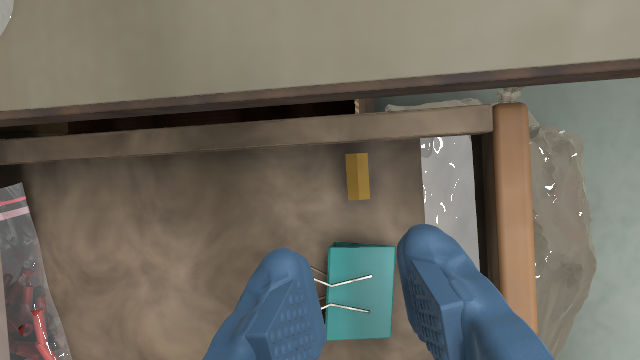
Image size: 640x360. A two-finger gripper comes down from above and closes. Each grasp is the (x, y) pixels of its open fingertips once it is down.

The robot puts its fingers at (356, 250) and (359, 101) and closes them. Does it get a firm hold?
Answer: No

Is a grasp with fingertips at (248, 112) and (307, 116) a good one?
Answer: No

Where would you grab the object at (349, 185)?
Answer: [[322, 176], [394, 176]]

